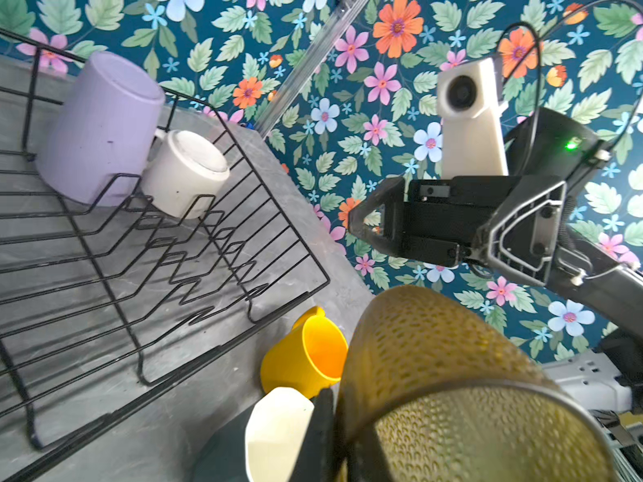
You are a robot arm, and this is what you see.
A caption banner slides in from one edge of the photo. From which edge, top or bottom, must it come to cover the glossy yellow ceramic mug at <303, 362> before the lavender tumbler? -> Bottom.
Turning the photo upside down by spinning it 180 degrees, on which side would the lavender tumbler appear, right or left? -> Right.
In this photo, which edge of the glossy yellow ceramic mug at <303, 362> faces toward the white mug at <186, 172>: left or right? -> Left.
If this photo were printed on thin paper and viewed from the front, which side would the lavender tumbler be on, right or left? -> Left.
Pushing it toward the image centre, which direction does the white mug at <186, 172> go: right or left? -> Right.
